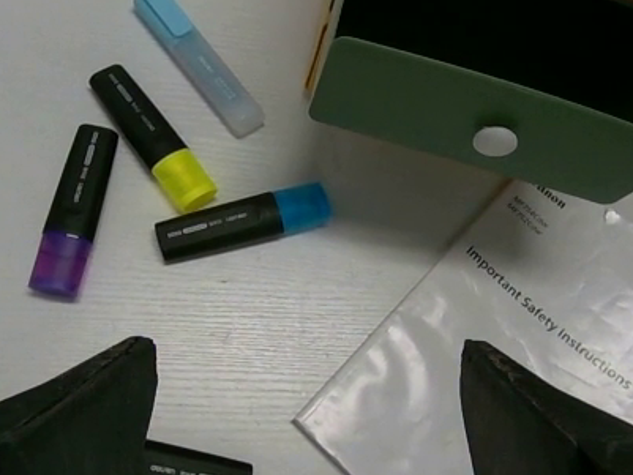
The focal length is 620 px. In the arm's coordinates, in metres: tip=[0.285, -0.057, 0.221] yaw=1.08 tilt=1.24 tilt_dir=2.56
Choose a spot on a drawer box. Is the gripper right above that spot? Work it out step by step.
Drawer box: pixel (580, 89)
Where the gripper would land: (221, 438)
Gap right in the picture ≈ 0.194 m
Gap up in the picture ≈ 0.203 m
Picture right, in the arm's axes = (cos(yaw), sin(yaw)) = (cos(1.08), sin(1.08)) = (0.471, 0.882)
Picture up, in the arm's axes = (-sin(yaw), cos(yaw)) = (-0.882, 0.471)
Move = gap right * picture right + gap up * picture up = 0.194 * (0.471, 0.882) + 0.203 * (-0.882, 0.471) = (-0.088, 0.267) m
New position = tip + move = (0.285, -0.057) + (-0.088, 0.267) = (0.197, 0.210) m
Distance to move = sqrt((-0.088)^2 + 0.267^2) = 0.281 m
Lined up (within 0.02 m)? 0.281 >= 0.02, so no
